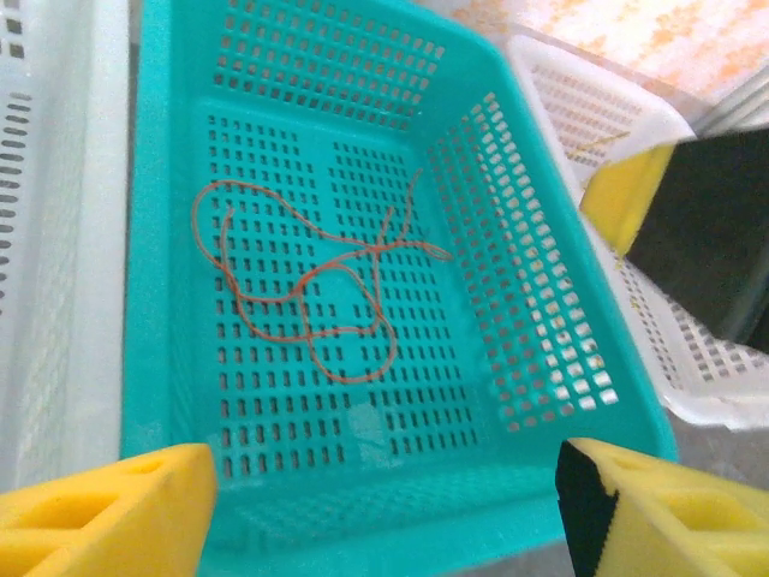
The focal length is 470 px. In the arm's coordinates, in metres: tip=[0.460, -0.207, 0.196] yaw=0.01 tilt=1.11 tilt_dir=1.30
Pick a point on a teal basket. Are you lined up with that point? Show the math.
Teal basket: at (417, 471)
Spot straight below the gripper: (246, 526)
Error right in the picture ≈ 0.114 m
Error up in the picture ≈ 0.044 m
Picture right, in the arm's axes = (cos(yaw), sin(yaw)) = (cos(0.01), sin(0.01)) = (1.000, 0.010)
Picture up, in the arm's axes = (-sin(yaw), cos(yaw)) = (-0.010, 1.000)
Move = error right * picture right + error up * picture up = 0.114 * (1.000, 0.010) + 0.044 * (-0.010, 1.000) = (0.114, 0.045) m
Goal = tip + move = (0.460, -0.207) + (0.114, 0.045) = (0.574, -0.162) m
Length of the move = sqrt(0.114^2 + 0.045^2) = 0.123 m
Lined up (within 0.02 m)? 0.123 >= 0.02, so no
